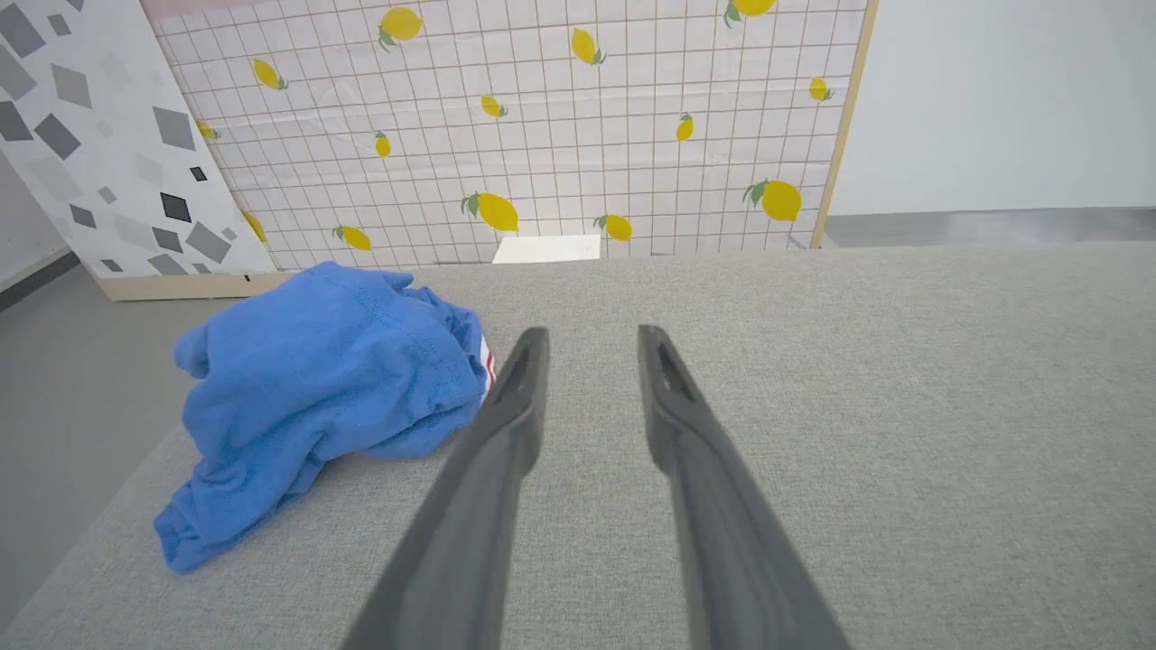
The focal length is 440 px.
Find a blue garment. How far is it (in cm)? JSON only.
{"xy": [339, 366], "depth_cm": 22.5}
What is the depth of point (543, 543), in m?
0.214
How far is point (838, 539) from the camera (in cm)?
20.2
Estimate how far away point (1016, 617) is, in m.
0.170
